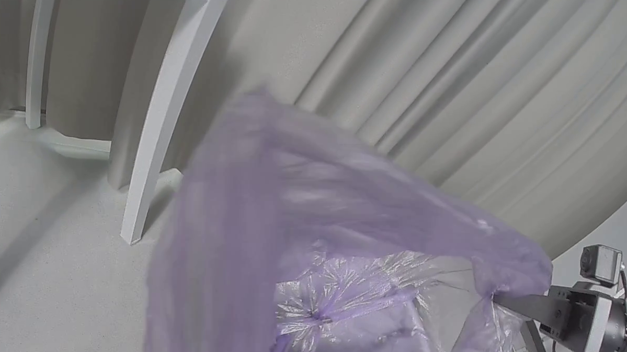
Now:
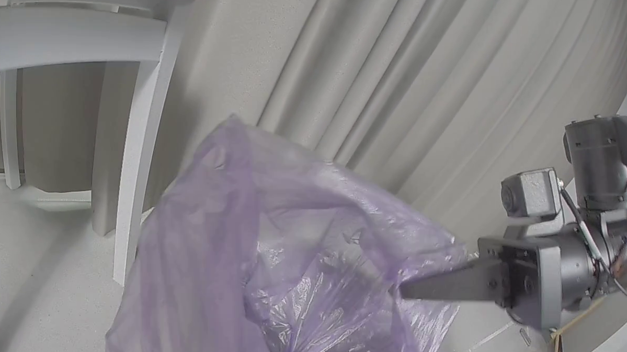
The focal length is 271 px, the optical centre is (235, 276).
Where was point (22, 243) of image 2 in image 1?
[31, 184]
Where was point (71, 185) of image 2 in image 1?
[91, 132]
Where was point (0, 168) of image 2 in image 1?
[21, 106]
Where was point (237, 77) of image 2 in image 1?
[286, 42]
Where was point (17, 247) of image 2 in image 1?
[25, 189]
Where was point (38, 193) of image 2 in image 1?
[56, 136]
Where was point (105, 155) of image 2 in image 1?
[132, 102]
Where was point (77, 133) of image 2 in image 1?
[106, 78]
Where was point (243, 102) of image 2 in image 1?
[288, 70]
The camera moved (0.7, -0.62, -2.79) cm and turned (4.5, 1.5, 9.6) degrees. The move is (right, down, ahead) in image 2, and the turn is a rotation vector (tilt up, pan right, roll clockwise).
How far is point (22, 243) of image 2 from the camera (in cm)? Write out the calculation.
Same point in image 1: (31, 184)
Lens distortion: too large to triangulate
Estimated depth ≈ 42.7 cm
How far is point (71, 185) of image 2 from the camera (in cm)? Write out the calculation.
Same point in image 1: (91, 132)
Lens distortion: too large to triangulate
Estimated depth ≈ 49.6 cm
